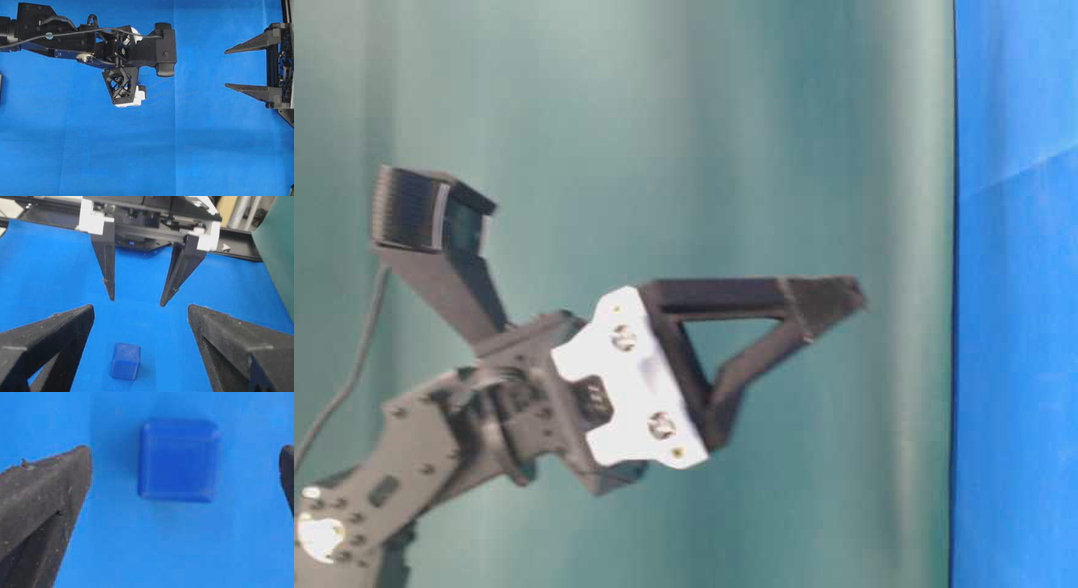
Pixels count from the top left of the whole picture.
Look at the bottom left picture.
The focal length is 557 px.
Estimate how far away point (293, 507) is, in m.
0.153
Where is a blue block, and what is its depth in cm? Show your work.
Position in the image: (178, 460)
Edges: (138, 458), (218, 461)
Apparent size = √((218 − 138)² + (461 − 458)²) = 80 px
Actual size ≈ 4.1 cm
Distance = focal length × actual size / apparent size = 557 × 4.1 / 80 = 28.5 cm
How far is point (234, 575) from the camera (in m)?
0.333
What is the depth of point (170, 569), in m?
0.332
